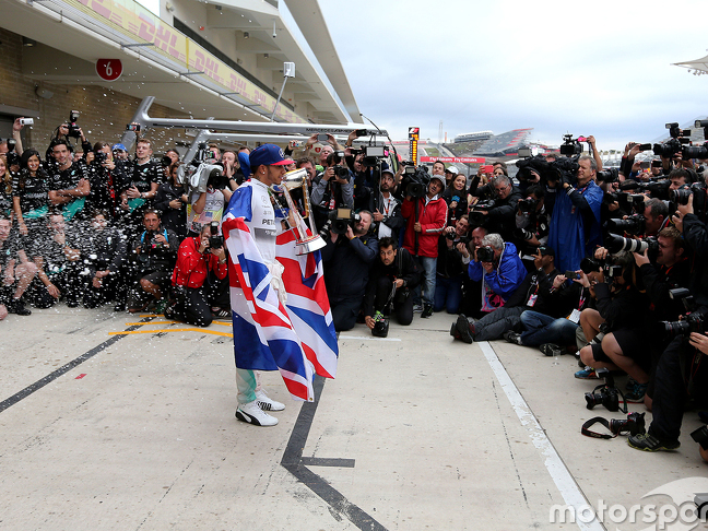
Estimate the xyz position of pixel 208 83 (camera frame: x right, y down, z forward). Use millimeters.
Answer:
(-3739, -4674, 15050)

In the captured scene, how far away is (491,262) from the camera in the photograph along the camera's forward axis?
6828 mm

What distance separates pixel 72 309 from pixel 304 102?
37788 millimetres

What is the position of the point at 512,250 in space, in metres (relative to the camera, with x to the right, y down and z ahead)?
(1.91, -0.18, 6.86)

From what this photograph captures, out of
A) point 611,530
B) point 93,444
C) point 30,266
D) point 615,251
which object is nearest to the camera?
point 611,530

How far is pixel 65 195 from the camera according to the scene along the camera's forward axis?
7090 millimetres

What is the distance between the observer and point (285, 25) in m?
23.6

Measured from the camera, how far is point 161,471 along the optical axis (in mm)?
3366

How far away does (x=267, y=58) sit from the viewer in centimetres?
3091

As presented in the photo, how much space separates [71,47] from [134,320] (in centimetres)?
649

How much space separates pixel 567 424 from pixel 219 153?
19.1 feet

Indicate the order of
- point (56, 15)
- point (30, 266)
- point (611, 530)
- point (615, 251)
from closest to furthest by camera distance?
1. point (611, 530)
2. point (615, 251)
3. point (30, 266)
4. point (56, 15)

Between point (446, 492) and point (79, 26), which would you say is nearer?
point (446, 492)

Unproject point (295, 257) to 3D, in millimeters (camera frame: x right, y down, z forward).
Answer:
(-443, -62, 4422)

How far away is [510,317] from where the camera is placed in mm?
6613

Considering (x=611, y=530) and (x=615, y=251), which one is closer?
(x=611, y=530)

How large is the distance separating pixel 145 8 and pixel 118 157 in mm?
5473

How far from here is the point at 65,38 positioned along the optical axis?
32.5 feet

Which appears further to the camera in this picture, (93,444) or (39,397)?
(39,397)

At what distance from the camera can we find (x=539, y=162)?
6.97 m

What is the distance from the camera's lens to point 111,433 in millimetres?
3815

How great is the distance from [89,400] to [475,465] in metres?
2.84

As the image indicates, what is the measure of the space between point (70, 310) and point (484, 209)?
5.24 m
